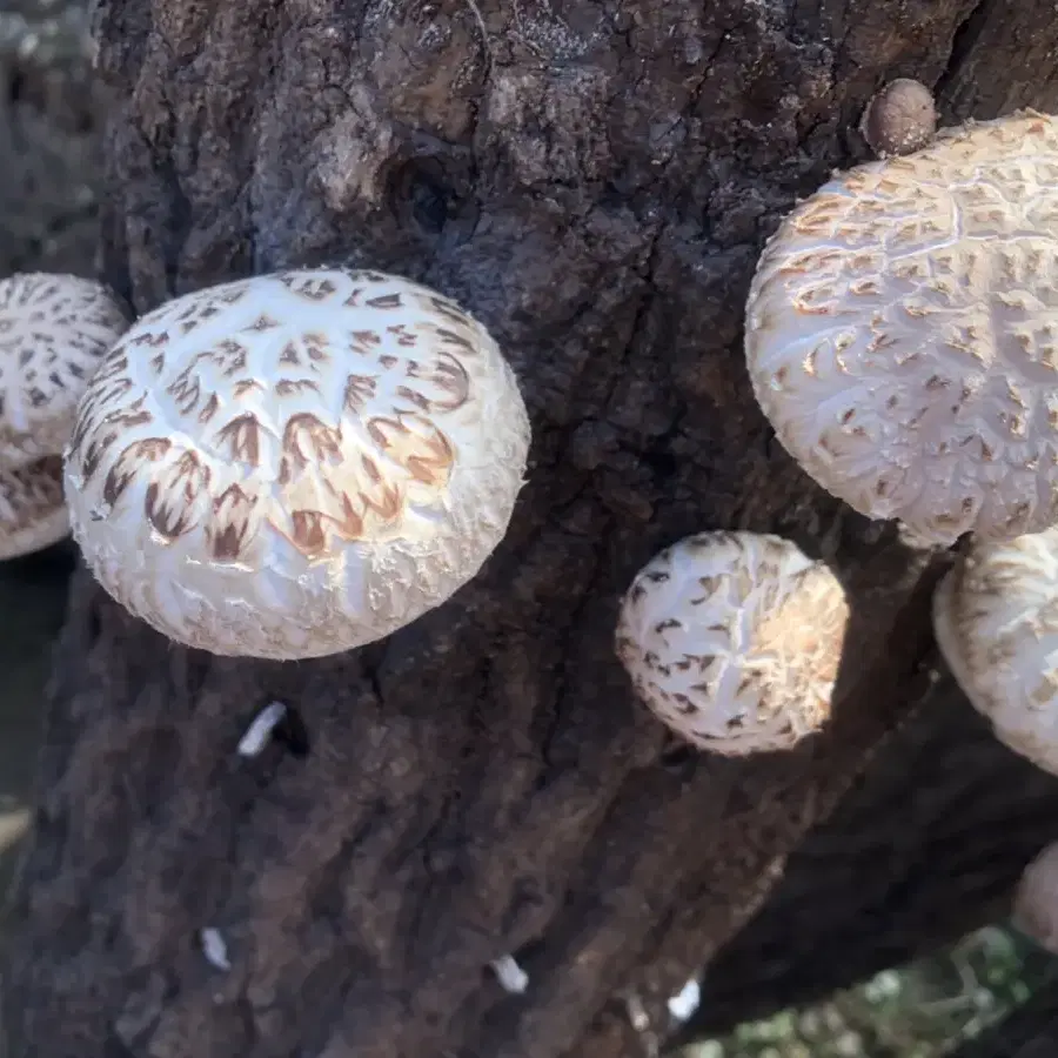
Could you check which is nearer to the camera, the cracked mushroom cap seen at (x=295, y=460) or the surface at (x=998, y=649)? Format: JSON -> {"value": "cracked mushroom cap seen at (x=295, y=460)"}
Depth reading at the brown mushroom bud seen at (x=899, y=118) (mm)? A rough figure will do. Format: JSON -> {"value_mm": 236}
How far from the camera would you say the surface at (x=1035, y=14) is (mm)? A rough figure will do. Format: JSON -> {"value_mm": 240}
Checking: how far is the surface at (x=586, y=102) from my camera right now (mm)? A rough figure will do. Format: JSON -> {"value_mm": 250}
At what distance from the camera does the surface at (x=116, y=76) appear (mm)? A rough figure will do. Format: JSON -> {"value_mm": 296}
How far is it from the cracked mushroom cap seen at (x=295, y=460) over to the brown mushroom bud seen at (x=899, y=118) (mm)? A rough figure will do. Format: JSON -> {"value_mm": 97}
